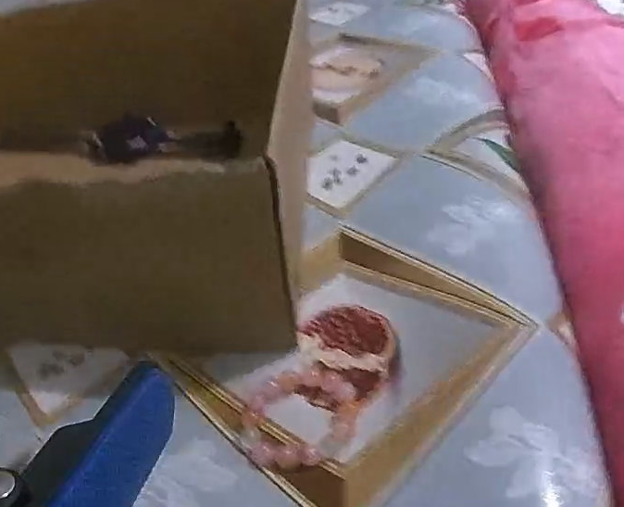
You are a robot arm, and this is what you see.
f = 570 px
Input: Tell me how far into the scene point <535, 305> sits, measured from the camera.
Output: 0.265 meters.
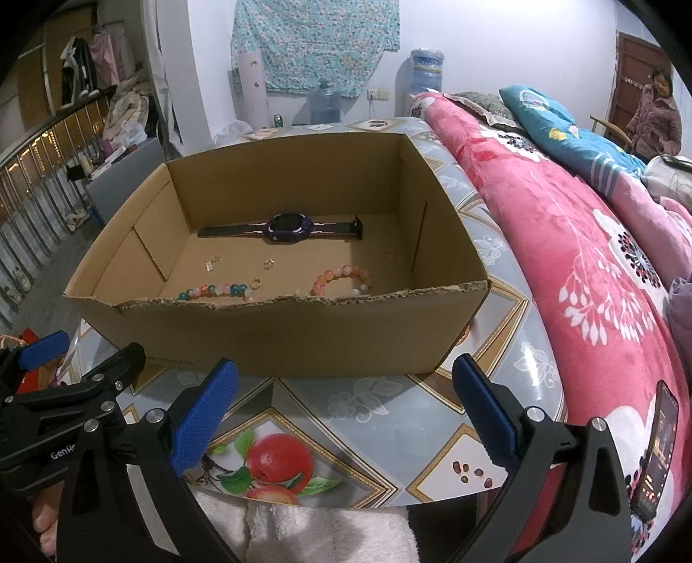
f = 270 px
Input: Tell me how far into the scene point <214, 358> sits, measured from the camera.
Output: 0.175 meters.
